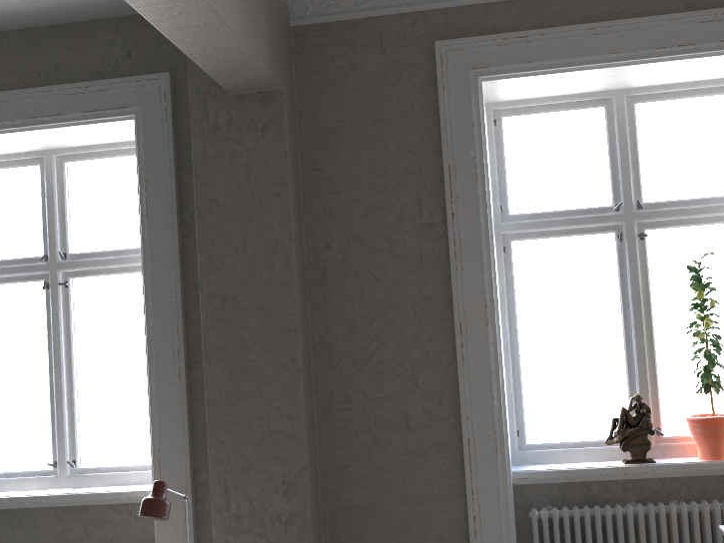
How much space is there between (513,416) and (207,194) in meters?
1.86

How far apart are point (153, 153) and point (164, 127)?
0.46 feet

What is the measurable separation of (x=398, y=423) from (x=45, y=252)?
2.25m

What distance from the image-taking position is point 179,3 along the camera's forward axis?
319 centimetres

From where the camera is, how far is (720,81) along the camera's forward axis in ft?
14.4

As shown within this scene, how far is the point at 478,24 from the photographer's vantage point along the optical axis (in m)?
4.25

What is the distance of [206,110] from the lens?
167 inches

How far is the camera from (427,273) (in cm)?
418

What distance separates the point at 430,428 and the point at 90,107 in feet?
7.66

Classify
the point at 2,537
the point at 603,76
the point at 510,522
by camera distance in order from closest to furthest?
the point at 510,522, the point at 603,76, the point at 2,537

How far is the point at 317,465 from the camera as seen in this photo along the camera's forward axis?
418 centimetres

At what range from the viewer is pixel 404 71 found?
429 centimetres

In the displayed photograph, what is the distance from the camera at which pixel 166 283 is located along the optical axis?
4.38 meters

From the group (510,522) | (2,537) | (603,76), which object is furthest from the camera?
(2,537)

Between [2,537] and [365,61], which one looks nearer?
[365,61]

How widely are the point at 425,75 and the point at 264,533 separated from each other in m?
2.28

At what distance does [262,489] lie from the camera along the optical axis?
4.03 meters

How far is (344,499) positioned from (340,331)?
0.80 metres

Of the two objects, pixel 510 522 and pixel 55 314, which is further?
pixel 55 314

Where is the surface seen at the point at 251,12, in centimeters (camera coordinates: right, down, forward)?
(-46, -107, 373)

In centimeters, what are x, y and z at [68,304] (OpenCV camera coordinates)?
(-161, 19, 492)

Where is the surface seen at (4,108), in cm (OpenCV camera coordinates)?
(-182, -83, 463)
